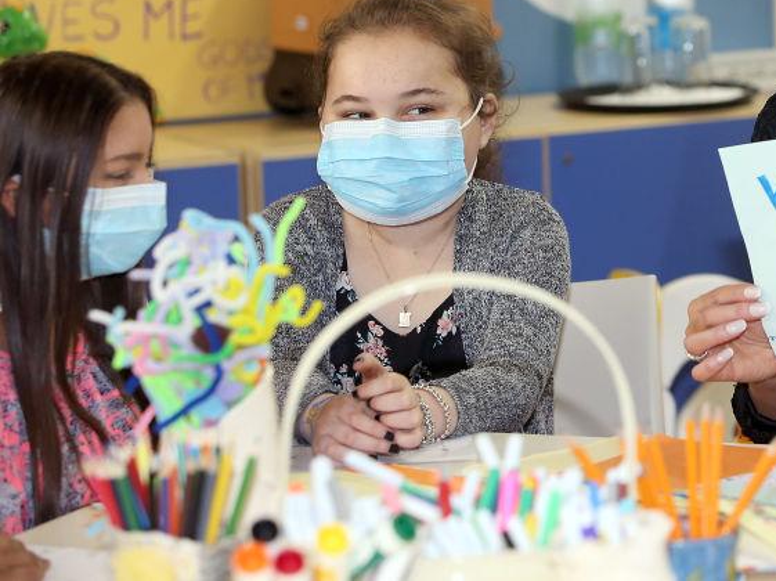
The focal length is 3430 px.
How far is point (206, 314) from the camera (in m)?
3.27
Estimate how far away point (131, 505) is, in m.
3.08
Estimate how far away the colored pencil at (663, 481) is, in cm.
321.9
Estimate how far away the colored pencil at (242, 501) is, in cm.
307.9
